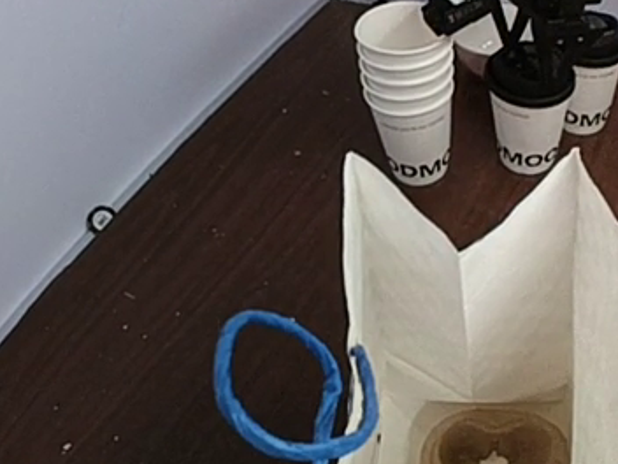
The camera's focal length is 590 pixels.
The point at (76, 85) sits 24.9 inches from the camera.
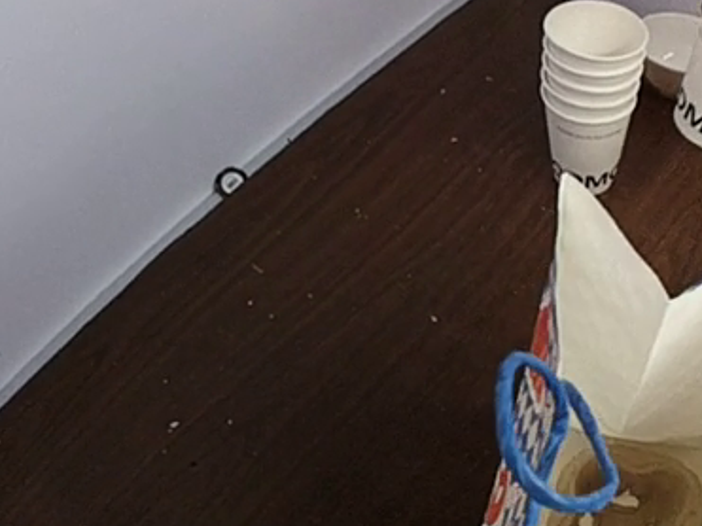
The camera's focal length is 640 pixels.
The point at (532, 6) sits 31.7 inches from the camera.
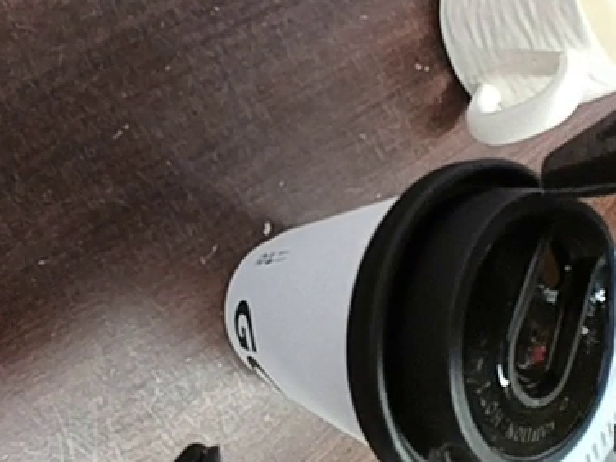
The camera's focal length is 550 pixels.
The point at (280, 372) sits 6.3 inches from the camera.
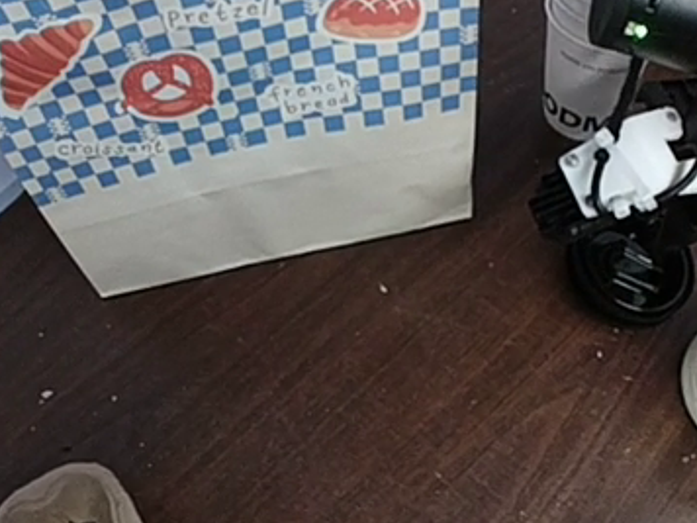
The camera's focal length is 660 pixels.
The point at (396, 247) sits 18.2 inches from the camera.
